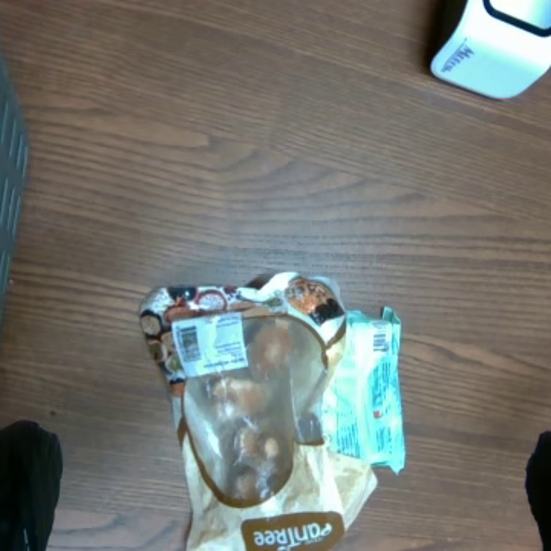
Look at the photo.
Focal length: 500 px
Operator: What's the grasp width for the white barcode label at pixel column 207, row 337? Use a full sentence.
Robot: The physical width of the white barcode label at pixel column 207, row 337 comes out to 1.9 inches.
